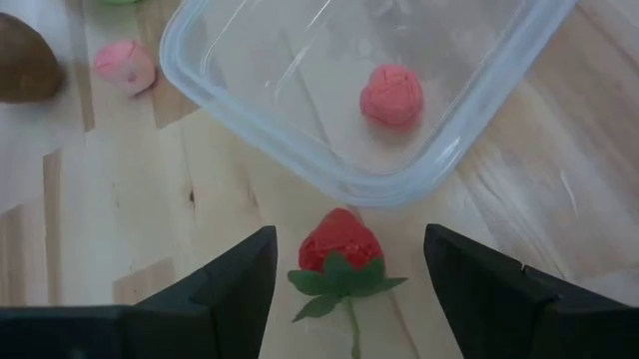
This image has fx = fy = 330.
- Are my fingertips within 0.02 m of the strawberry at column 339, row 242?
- yes
